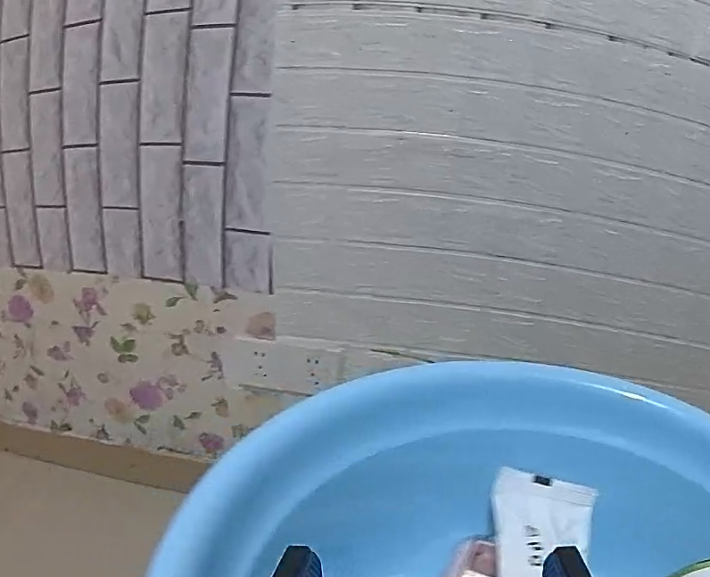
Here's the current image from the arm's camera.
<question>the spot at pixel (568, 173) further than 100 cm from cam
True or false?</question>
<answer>false</answer>
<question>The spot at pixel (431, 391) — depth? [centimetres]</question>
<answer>23.1 cm</answer>
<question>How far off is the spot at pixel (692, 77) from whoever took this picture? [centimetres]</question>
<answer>55.1 cm</answer>
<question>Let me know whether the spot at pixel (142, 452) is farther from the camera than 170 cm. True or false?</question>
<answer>false</answer>
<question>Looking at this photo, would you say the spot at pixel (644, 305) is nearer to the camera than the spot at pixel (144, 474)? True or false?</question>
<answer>true</answer>
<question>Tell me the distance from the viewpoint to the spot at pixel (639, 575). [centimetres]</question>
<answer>20.8 cm</answer>
